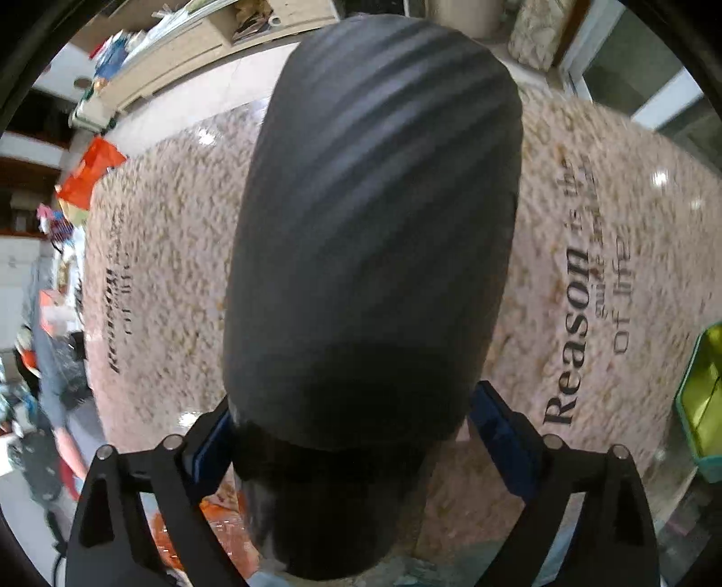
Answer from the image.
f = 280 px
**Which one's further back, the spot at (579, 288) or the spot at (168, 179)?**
spot at (168, 179)

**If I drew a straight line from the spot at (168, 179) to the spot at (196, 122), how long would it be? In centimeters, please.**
3.2

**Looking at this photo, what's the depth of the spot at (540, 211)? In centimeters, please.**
7.3

